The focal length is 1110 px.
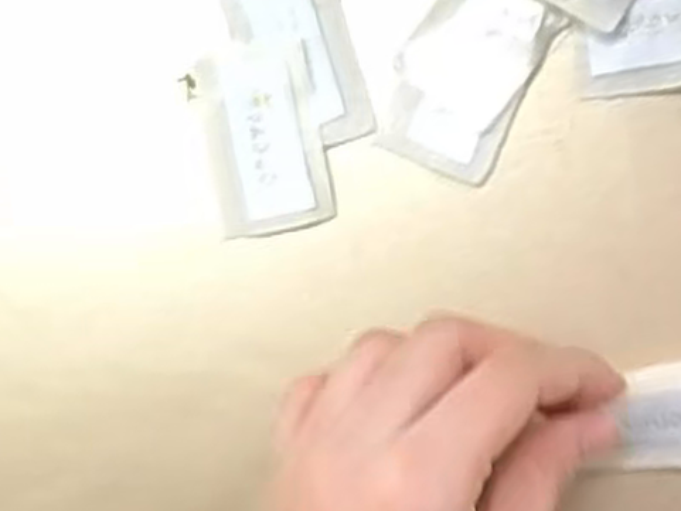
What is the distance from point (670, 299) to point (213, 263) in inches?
5.32

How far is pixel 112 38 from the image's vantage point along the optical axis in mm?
340

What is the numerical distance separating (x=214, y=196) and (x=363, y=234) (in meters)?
0.046

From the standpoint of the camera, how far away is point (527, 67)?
32.0 centimetres

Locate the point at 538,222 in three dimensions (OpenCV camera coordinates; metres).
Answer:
(0.058, -0.010, 0.322)

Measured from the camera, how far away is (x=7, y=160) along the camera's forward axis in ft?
1.132

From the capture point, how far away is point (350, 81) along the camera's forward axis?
32.8cm

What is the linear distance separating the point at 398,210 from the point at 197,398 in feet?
0.270

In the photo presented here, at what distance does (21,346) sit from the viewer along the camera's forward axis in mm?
340

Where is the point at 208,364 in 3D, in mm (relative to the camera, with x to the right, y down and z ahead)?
(-39, 33, 333)

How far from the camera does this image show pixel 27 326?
0.339 meters

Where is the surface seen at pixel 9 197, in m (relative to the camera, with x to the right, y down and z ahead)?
(-0.101, -0.018, 0.344)

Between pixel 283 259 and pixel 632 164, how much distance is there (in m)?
0.106

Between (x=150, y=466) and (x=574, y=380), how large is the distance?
0.133 m

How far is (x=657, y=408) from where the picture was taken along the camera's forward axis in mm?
301

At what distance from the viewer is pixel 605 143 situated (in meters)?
0.319

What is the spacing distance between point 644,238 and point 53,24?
18.9 centimetres

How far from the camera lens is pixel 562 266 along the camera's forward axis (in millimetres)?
321
